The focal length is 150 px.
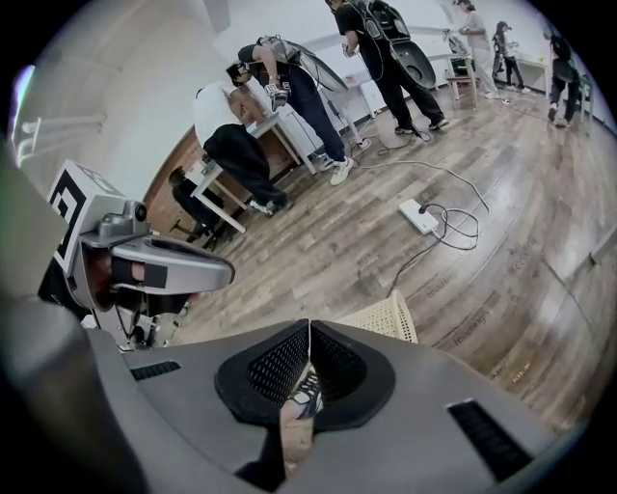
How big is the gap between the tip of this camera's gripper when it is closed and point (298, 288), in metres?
0.72

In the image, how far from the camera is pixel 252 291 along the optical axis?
3.279 ft

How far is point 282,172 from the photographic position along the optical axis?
7.085 feet

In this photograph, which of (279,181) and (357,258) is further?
(279,181)

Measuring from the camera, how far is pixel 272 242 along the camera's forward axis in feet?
4.00

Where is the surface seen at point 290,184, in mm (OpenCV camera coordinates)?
(-250, -817, 1787)

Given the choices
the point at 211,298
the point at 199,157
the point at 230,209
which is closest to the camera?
the point at 211,298

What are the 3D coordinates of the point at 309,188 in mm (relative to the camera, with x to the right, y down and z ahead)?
(0, -605, 1424)

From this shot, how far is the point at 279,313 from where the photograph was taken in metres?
0.77

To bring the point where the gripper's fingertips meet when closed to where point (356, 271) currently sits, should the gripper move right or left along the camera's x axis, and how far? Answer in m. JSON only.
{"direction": "right", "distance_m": 0.228}

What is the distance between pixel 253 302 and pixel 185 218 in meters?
2.08

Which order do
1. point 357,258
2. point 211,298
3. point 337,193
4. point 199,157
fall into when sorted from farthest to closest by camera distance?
point 199,157
point 211,298
point 337,193
point 357,258

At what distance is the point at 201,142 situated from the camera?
0.77 m

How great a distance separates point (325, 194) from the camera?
3.974 ft

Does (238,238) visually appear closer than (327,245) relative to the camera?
No

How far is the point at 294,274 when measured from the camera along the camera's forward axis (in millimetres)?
875

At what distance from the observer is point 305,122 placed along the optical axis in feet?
5.42

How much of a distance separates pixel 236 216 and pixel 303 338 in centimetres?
251.1

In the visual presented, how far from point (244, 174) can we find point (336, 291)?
1132 millimetres

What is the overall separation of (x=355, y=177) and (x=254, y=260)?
3.711 ft

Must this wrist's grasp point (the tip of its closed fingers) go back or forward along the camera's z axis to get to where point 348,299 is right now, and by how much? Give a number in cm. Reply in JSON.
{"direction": "forward", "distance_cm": 50.9}

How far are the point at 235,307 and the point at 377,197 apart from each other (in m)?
1.29

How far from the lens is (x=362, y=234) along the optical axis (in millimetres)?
772

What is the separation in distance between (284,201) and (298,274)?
823 mm

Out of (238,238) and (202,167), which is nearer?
(202,167)

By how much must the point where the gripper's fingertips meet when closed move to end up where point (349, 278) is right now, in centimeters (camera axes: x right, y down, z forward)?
(19.5, 9.3, 56.5)

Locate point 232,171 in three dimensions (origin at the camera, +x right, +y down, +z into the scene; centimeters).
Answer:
(-62.5, -62.0, 101.7)
